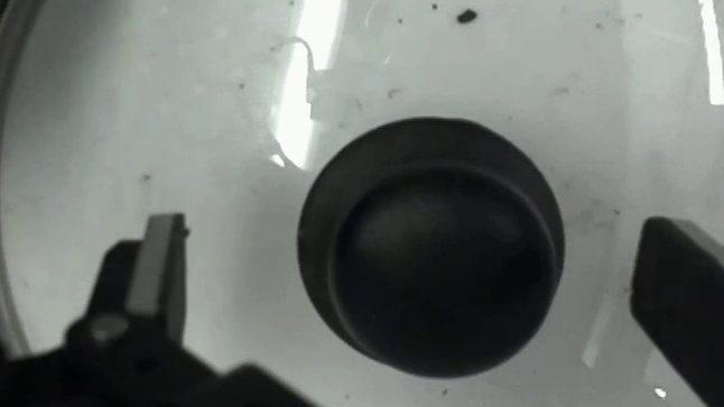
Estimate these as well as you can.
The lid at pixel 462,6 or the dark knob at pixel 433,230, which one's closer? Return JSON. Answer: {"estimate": "dark knob"}
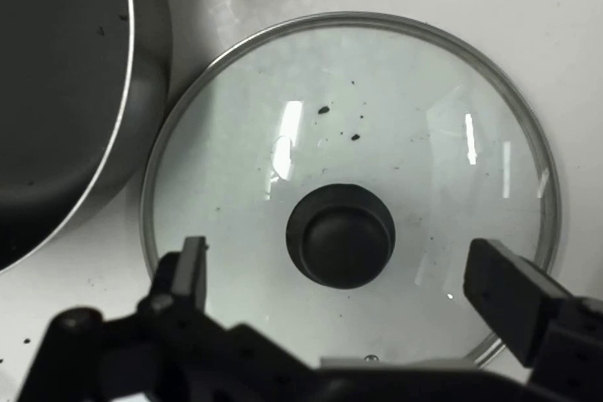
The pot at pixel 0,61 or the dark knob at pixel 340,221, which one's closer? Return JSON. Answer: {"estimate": "dark knob"}
